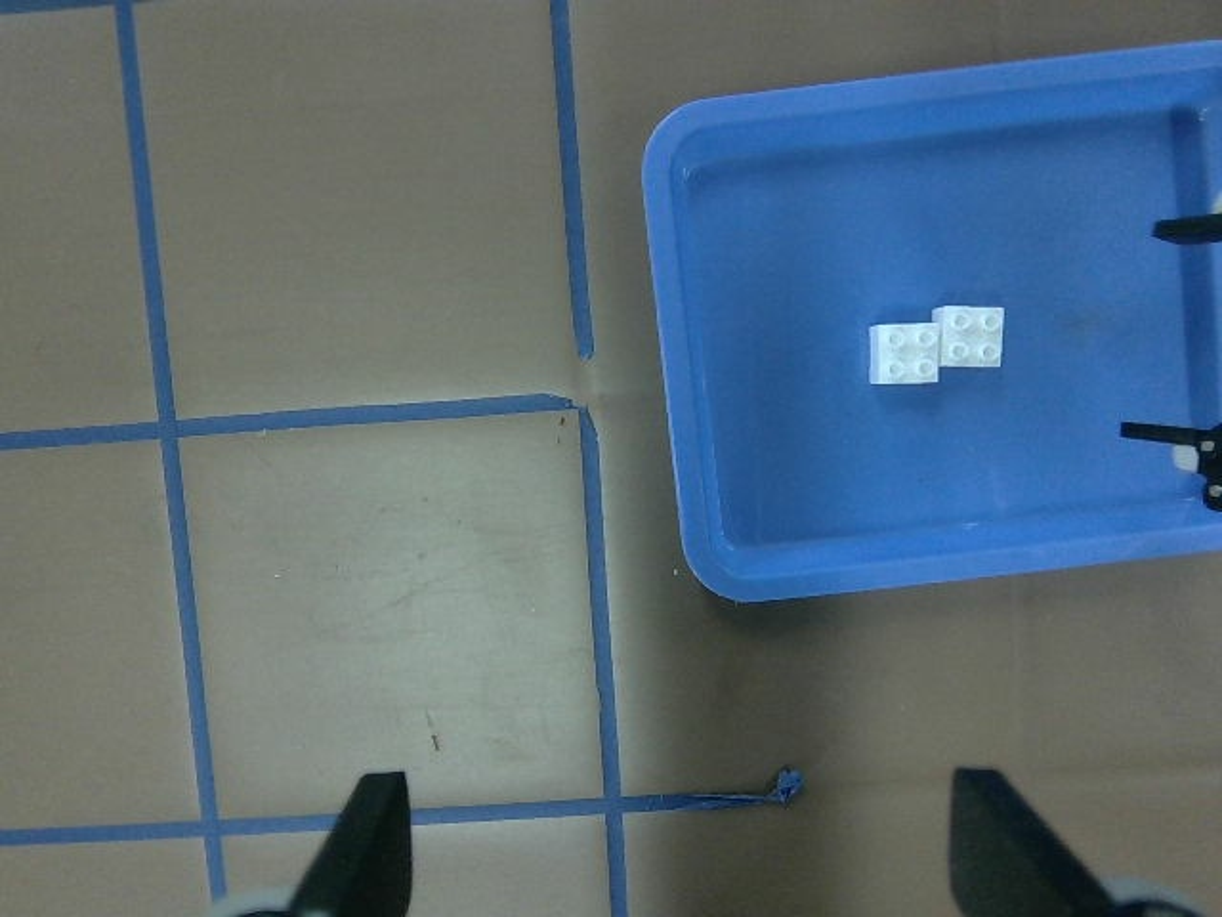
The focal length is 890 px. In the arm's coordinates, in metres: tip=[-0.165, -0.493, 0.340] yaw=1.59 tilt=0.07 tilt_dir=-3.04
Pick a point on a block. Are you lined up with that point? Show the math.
Block: at (902, 348)
Spot straight below the gripper: (646, 534)
Gap right in the image ≈ 0.139 m
Gap up in the image ≈ 0.101 m
Image right, in the arm's axes = (cos(yaw), sin(yaw)) = (cos(1.59), sin(1.59)) = (-0.019, 1.000)
Image up, in the arm's axes = (-sin(yaw), cos(yaw)) = (-1.000, -0.019)
Move = gap right * image right + gap up * image up = 0.139 * (-0.019, 1.000) + 0.101 * (-1.000, -0.019) = (-0.104, 0.137) m
New position = tip + move = (-0.165, -0.493) + (-0.104, 0.137) = (-0.269, -0.356) m
Distance to move = sqrt((-0.104)^2 + 0.137^2) = 0.172 m
Lined up (within 0.02 m)? 0.172 >= 0.02, so no
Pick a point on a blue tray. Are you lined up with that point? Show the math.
Blue tray: at (821, 214)
Spot straight below the gripper: (646, 534)
Gap right in the image ≈ 0.100 m
Gap up in the image ≈ 0.177 m
Image right, in the arm's axes = (cos(yaw), sin(yaw)) = (cos(1.59), sin(1.59)) = (-0.019, 1.000)
Image up, in the arm's axes = (-sin(yaw), cos(yaw)) = (-1.000, -0.019)
Move = gap right * image right + gap up * image up = 0.100 * (-0.019, 1.000) + 0.177 * (-1.000, -0.019) = (-0.179, 0.097) m
New position = tip + move = (-0.165, -0.493) + (-0.179, 0.097) = (-0.344, -0.396) m
Distance to move = sqrt((-0.179)^2 + 0.097^2) = 0.204 m
Lined up (within 0.02 m)? 0.204 >= 0.02, so no
